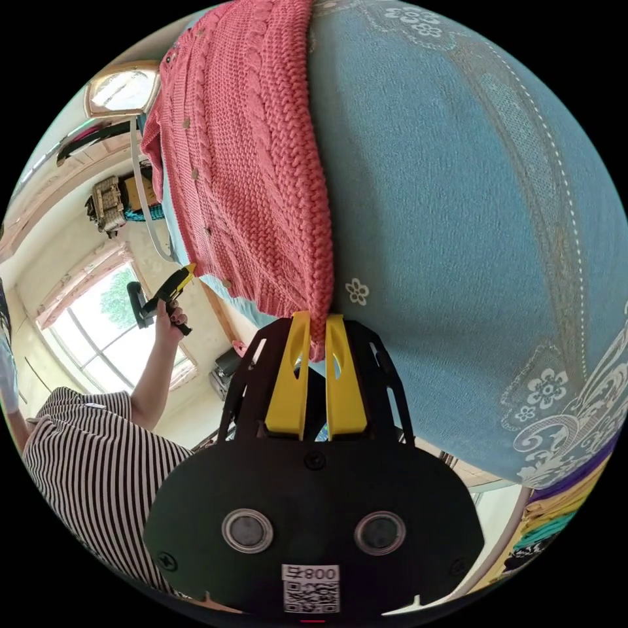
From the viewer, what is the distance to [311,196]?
7.2 centimetres

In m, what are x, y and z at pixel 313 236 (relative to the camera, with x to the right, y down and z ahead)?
(-0.002, -0.039, 0.082)

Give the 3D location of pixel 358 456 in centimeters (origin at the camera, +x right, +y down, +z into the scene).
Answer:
(1.3, 4.1, 4.5)

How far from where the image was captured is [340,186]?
0.229ft

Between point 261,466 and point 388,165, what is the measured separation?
10.9 cm

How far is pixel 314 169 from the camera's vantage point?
0.066m

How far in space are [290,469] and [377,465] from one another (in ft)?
0.083

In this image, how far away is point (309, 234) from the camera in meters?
0.082

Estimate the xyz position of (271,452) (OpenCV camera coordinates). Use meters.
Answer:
(-0.014, 0.040, 0.045)

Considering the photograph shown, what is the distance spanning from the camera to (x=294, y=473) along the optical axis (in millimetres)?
41

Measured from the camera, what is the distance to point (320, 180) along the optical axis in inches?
2.70

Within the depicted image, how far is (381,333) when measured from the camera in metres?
0.105

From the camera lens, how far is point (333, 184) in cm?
7.2

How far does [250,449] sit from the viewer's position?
4.6 centimetres
